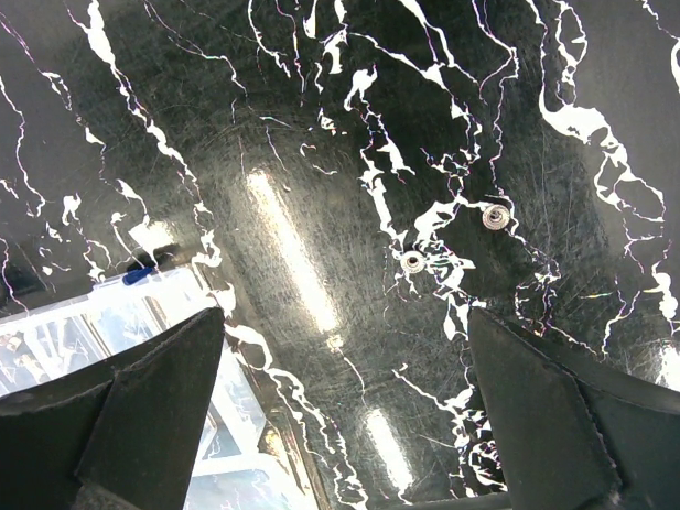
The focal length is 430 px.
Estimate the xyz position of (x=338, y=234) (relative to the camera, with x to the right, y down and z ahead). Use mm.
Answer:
(-1, -12, 242)

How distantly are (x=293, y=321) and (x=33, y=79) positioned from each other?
7.74 inches

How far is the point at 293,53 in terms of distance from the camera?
0.210 meters

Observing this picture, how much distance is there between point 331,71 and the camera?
0.689ft

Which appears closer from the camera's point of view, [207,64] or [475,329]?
[475,329]

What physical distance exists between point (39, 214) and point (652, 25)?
1.119 feet

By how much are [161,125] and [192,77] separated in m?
0.032

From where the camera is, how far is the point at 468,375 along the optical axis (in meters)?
0.264

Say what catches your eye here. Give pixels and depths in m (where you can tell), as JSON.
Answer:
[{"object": "small ring-shaped nut", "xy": [412, 259]}, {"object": "twin nut", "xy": [496, 216], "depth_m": 0.223}]

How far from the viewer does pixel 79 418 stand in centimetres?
7.0

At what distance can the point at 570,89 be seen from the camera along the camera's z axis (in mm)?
195

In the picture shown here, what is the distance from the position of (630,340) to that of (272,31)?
252 mm

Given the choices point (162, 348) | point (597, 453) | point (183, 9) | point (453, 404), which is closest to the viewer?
point (597, 453)

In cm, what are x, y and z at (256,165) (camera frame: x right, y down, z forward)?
(-4.5, -4.8, 23.5)

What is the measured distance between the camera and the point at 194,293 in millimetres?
274

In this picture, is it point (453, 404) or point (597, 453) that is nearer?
point (597, 453)

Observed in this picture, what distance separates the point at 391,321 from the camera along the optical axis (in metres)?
0.258

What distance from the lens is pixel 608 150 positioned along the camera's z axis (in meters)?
0.202
